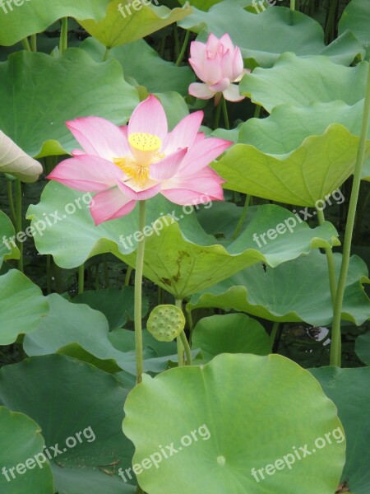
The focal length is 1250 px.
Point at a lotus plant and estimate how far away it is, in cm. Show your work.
Position in the image: (141, 172)
Endpoints: (136, 379), (151, 95)
Span in the image = √((151 - 136)² + (379 - 95)²) = 284 px
True span ≈ 38.2 cm
Depth = focal length × true span / span in the image = 1250 × 38.2 / 284 = 168.1 cm
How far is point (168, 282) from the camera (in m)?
2.00
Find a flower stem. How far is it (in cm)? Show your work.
Position in the image: (139, 291)
Endpoints: (137, 384), (141, 201)
Span in the image = √((141 - 137)² + (384 - 201)²) = 183 px
True span ≈ 25.3 cm
Depth = focal length × true span / span in the image = 1250 × 25.3 / 183 = 172.8 cm
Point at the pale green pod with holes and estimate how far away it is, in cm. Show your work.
Position in the image: (166, 323)
Endpoints: (151, 333), (181, 310)
Span in the image = √((181 - 151)² + (333 - 310)²) = 38 px
True span ≈ 5.5 cm
Depth = focal length × true span / span in the image = 1250 × 5.5 / 38 = 180.9 cm
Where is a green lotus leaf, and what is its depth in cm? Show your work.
Position in the image: (173, 241)
Endpoints: (37, 234), (335, 244)
Span in the image = √((335 - 37)² + (244 - 234)²) = 298 px
True span ≈ 47.7 cm
Depth = focal length × true span / span in the image = 1250 × 47.7 / 298 = 200.1 cm
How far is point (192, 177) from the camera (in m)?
1.68
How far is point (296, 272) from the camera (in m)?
2.46
